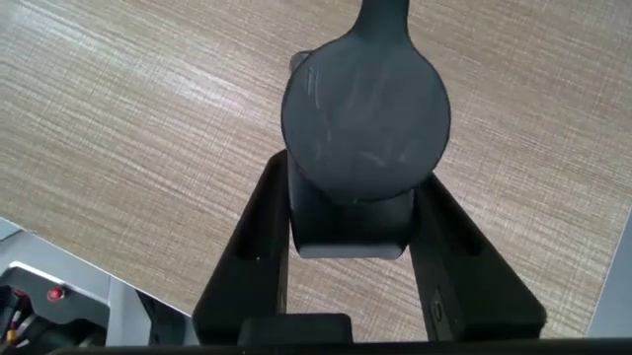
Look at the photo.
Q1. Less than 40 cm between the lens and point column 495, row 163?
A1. Yes.

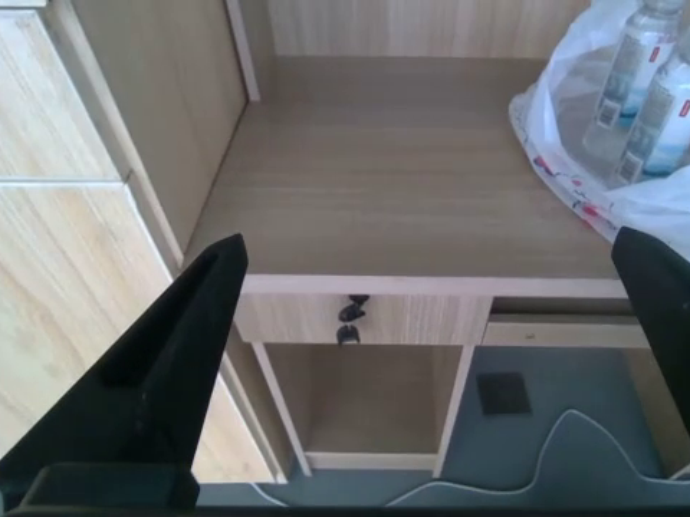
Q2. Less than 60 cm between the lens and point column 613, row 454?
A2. No.

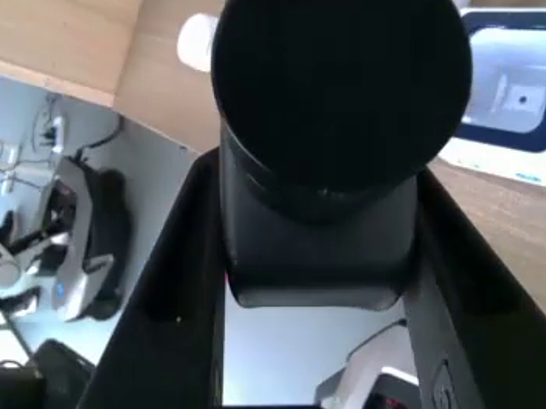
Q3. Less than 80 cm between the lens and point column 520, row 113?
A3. Yes.

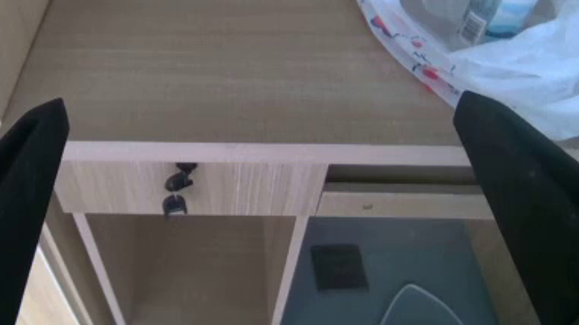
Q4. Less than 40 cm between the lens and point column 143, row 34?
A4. No.

